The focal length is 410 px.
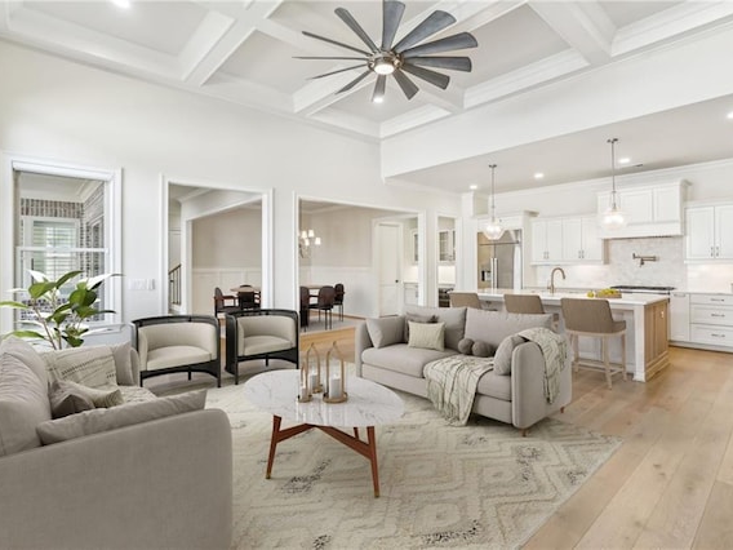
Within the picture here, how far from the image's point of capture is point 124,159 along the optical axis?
4.33 meters

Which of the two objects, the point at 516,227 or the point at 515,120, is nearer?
the point at 515,120

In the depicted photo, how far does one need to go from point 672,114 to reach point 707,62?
497 mm

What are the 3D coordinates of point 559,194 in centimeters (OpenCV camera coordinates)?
(364, -152, 760)

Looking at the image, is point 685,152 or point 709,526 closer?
point 709,526

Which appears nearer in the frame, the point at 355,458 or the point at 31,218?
the point at 355,458

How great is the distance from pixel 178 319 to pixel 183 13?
2.90m

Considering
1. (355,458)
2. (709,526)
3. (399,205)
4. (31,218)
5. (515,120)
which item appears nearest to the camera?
(709,526)

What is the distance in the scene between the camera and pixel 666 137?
465cm

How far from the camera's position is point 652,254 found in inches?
257

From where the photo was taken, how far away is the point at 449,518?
2049mm

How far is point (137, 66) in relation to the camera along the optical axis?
13.7 feet

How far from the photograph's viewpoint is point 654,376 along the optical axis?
4.46 m

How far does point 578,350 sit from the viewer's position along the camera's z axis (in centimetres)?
504

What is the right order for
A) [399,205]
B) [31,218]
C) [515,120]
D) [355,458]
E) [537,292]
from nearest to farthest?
1. [355,458]
2. [31,218]
3. [515,120]
4. [537,292]
5. [399,205]

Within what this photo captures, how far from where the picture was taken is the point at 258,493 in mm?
2290

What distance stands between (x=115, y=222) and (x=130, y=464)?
3.53m

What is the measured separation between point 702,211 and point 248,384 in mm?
6668

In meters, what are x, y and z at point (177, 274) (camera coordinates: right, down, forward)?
(-4.30, -0.01, 9.38)

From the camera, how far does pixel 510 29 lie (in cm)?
367

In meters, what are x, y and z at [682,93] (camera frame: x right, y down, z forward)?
(2.85, -1.63, 3.62)

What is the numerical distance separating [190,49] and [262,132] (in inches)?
51.9

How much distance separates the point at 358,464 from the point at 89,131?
13.3ft
